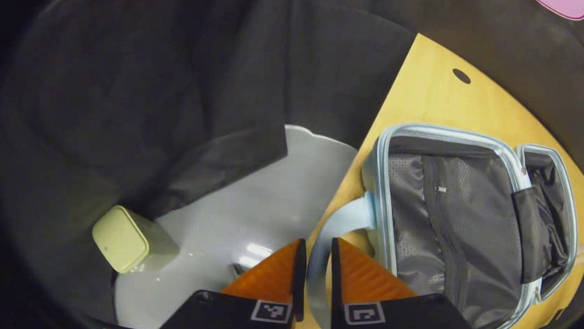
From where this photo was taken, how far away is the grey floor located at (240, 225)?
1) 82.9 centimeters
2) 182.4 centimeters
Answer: 1)
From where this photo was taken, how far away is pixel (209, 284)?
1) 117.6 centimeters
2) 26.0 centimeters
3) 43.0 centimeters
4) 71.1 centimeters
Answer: 4)
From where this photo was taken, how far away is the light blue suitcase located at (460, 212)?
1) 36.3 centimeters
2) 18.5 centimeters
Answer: 2)
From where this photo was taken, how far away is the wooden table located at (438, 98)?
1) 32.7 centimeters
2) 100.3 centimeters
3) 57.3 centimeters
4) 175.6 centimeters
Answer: 1)
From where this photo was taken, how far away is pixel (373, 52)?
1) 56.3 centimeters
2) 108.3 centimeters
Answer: 1)
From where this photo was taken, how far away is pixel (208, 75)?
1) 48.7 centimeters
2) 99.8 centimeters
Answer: 1)
